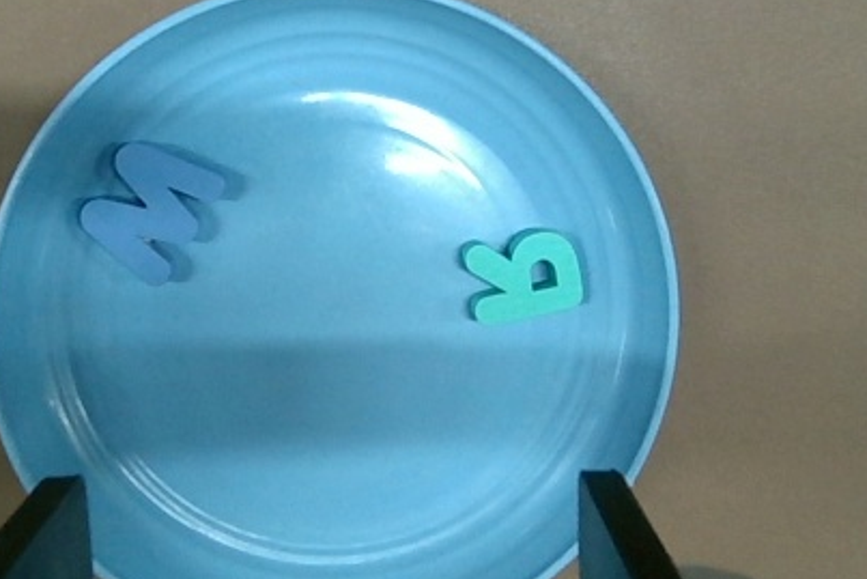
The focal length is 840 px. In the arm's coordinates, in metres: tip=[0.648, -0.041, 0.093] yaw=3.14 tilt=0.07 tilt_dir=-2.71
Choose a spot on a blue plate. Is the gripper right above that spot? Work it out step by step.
Blue plate: pixel (330, 278)
Spot straight below the gripper: (333, 347)
Gap right in the picture ≈ -0.001 m
Gap up in the picture ≈ 0.022 m
Picture right, in the arm's axes = (cos(yaw), sin(yaw)) = (cos(3.14), sin(3.14)) = (-1.000, 0.002)
Picture up, in the arm's axes = (-sin(yaw), cos(yaw)) = (-0.002, -1.000)
Move = gap right × picture right + gap up × picture up = -0.001 × (-1.000, 0.002) + 0.022 × (-0.002, -1.000) = (0.001, -0.022) m
Target = tip + move = (0.648, -0.041) + (0.001, -0.022) = (0.649, -0.063) m
Distance to move = √(0.001² + (-0.022)²) = 0.022 m
Lined up (within 0.02 m)? 0.022 ≥ 0.02, so no
